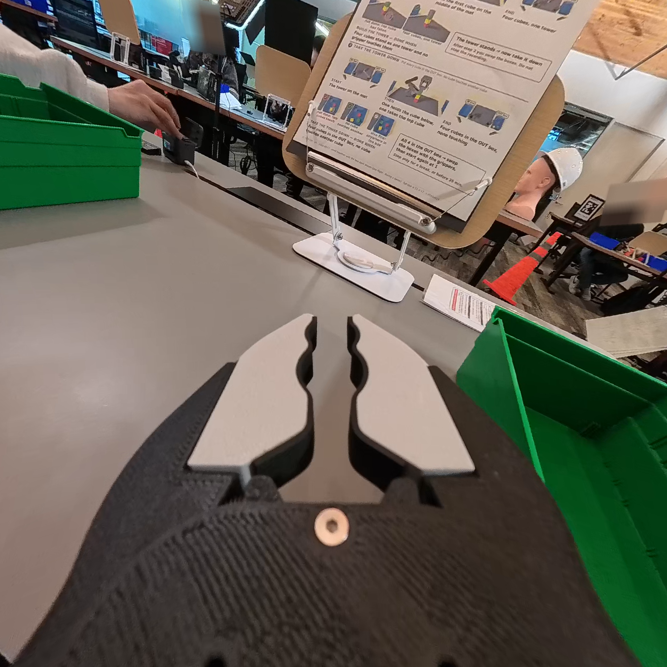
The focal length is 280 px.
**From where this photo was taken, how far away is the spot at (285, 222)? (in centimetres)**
about 60.9 centimeters

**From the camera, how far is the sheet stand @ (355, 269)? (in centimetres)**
about 52.2 centimeters

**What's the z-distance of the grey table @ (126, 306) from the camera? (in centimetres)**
about 28.7 centimeters

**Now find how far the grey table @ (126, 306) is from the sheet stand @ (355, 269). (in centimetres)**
about 35.8 centimeters

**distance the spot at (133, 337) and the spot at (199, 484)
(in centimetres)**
about 25.7 centimeters

